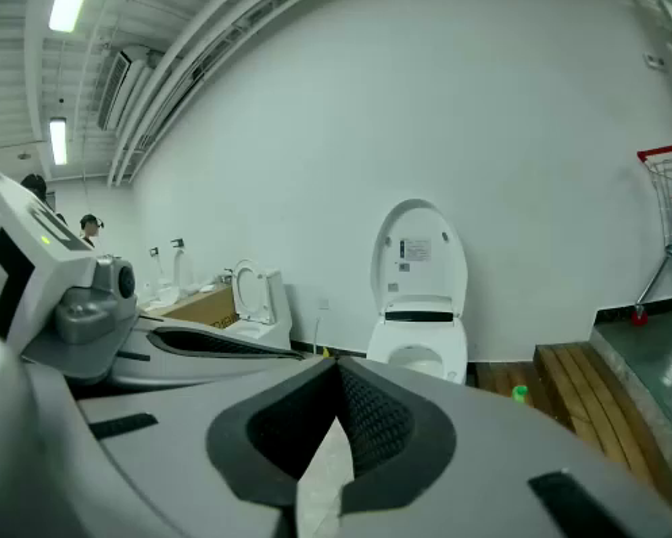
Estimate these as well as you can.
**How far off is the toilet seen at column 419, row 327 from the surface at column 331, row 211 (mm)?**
789 millimetres

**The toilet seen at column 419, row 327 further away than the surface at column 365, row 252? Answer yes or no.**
no

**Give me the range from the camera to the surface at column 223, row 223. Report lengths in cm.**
162.0 centimetres

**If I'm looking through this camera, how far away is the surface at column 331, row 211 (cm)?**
117.4 centimetres

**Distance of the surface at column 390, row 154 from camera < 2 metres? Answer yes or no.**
yes

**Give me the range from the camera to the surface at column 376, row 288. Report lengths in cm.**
98.4 centimetres

